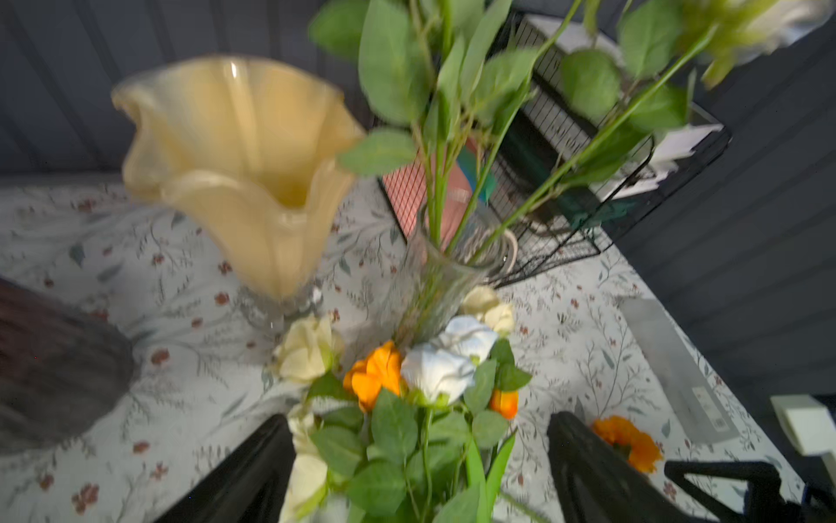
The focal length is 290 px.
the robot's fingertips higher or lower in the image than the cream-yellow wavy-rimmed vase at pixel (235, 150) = lower
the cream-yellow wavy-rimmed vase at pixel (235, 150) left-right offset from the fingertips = left: 0.15 meters
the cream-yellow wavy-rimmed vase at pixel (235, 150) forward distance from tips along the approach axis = 0.18 meters
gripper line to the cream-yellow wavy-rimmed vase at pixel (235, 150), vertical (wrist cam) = up: 0.06 meters
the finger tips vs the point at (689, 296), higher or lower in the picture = lower
